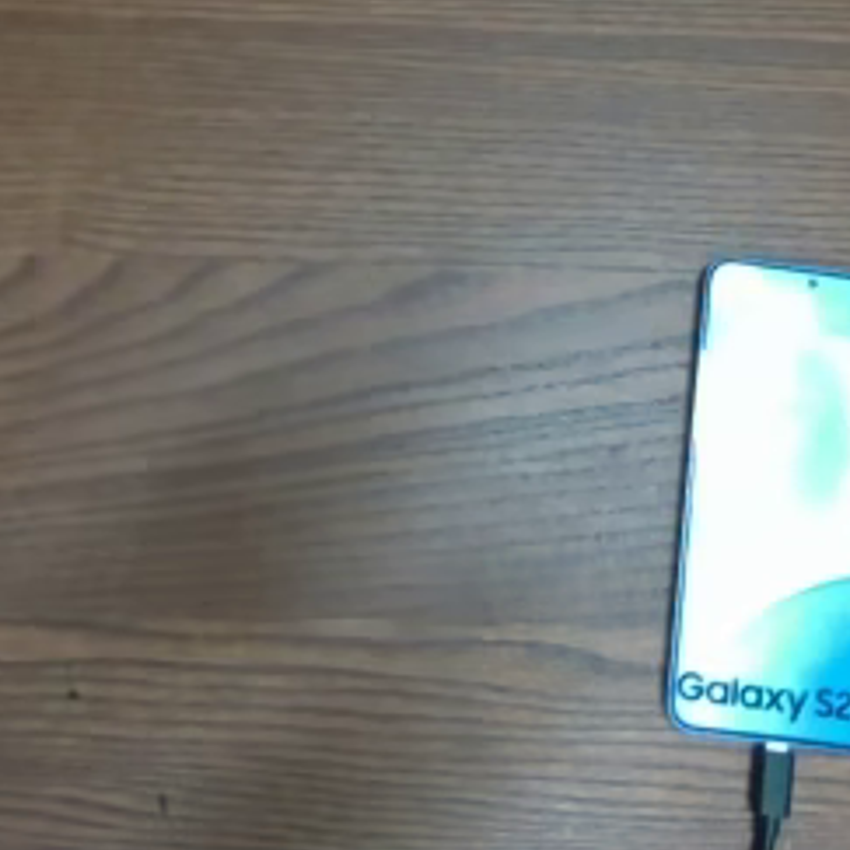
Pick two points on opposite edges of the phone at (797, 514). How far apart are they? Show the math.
Actual size ≈ 15.6 cm
Edges: (778, 738), (819, 271)
Apparent size = √((819 - 778)² + (738 - 271)²) = 469 px
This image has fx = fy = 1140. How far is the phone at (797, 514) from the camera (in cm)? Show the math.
Distance from the camera = focal length × actual size / apparent size = 1140 × 15.6 / 469 = 37.9 cm
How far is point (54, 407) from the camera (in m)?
0.382
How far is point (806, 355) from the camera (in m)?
0.393
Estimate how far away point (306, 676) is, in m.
0.368
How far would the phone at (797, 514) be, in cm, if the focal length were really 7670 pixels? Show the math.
Distance from the camera = focal length × actual size / apparent size = 7670 × 15.6 / 469 = 255.1 cm
